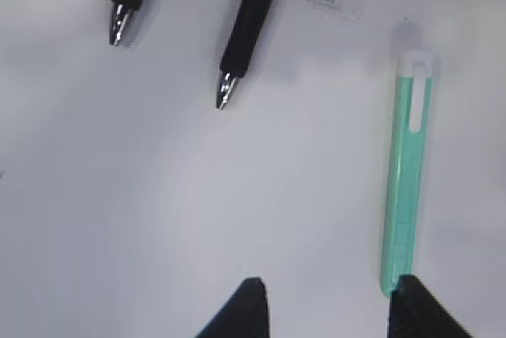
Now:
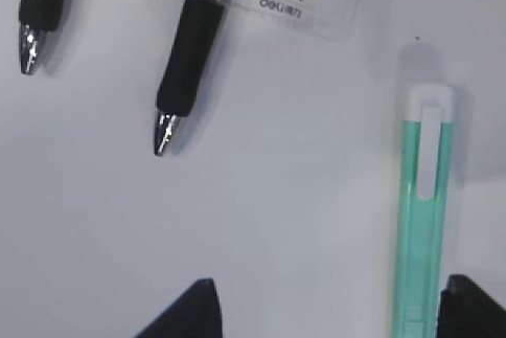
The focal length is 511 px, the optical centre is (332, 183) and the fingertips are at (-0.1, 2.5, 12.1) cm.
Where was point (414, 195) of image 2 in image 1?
[406, 129]
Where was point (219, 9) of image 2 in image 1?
out of view
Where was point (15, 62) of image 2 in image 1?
[103, 34]
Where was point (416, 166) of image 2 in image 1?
[409, 109]
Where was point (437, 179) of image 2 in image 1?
[422, 117]
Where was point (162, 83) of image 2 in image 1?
[226, 49]
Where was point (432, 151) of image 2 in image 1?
[420, 98]
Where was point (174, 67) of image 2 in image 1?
[235, 38]
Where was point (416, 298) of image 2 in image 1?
[404, 207]
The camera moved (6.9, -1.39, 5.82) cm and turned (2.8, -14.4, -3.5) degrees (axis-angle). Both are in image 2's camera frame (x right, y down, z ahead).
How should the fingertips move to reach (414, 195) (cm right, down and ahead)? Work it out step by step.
Same point in image 1: (406, 129)
Lens distortion: small
With the camera's turn undone = (406, 129) rotated by (-2.8, 14.4, 3.5) degrees = (547, 160)
Shift in x = 547 − 414 = 133 px
Pixels from centre = 547 − 332 = 215 px
Depth = (focal length × move right − pixels from centre × move ahead) ÷ shift = (511 × 6.9 − 215 × 5.82) ÷ 133 = (3525.9 − 1251.3) ÷ 133 = 2274.6 ÷ 133 = 17.1 cm
Right of the camera = (x − centre x) × depth ÷ focal length = (414 − 332) × 17.1 ÷ 511 = 2.7 cm
Down from the camera = (y − centre y) × depth ÷ focal length = (195 − 183) × 17.1 ÷ 511 = 0.4 cm
Offset = (right, down, depth) − fingertips = (2.7, 0.4, 17.1) − (-0.1, 2.5, 12.1) = (2.8, -2.1, 5.0) cm
Between the fingers? no
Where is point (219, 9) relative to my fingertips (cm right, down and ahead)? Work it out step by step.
Same point in image 1: out of view, so can't triangulate
Depth by eye ≈ 15.8 cm
Right of the camera = (x − centre x) × depth ÷ focal length = (219 − 332) × 15.8 ÷ 511 = -3.5 cm
Down from the camera = (y − centre y) × depth ÷ focal length = (9 − 183) × 15.8 ÷ 511 = -5.4 cm
Offset = (right, down, depth) − fingertips = (-3.5, -5.4, 15.8) − (-0.1, 2.5, 12.1) = (-3.4, -7.9, 3.7) cm
Between the fingers? no
